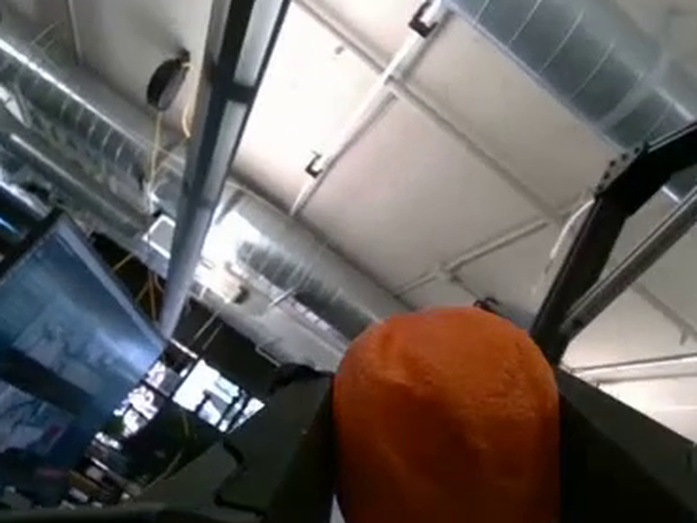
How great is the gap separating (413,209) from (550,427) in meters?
3.582

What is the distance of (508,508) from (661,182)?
69.3 centimetres

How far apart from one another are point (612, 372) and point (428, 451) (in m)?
4.021

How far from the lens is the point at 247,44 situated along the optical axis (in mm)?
1893

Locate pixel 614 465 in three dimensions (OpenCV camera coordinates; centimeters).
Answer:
(3.3, 2.5, 7.3)

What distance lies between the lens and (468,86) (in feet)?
8.828

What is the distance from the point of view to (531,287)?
11.727 ft

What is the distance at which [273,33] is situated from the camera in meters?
1.847

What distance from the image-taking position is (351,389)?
90 mm

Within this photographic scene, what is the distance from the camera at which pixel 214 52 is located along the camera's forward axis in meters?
1.990

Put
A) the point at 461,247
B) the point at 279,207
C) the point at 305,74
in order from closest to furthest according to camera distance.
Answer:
the point at 305,74, the point at 461,247, the point at 279,207

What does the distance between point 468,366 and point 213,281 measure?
532.0cm

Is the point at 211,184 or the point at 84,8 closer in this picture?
the point at 211,184

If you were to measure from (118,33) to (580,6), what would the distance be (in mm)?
3123

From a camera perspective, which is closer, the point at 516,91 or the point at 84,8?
the point at 516,91

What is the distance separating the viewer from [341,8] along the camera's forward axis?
107.37 inches

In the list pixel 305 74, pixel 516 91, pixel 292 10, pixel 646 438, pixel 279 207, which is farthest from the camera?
pixel 279 207

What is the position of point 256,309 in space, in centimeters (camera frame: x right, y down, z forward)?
(-77.8, 41.5, 527.0)

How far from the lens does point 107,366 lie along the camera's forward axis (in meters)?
1.330

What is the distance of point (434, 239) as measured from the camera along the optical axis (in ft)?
12.376

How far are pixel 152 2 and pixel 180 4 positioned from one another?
0.236 meters

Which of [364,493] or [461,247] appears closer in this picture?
[364,493]

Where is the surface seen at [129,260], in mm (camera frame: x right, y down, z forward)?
(-1965, -4, 5622)
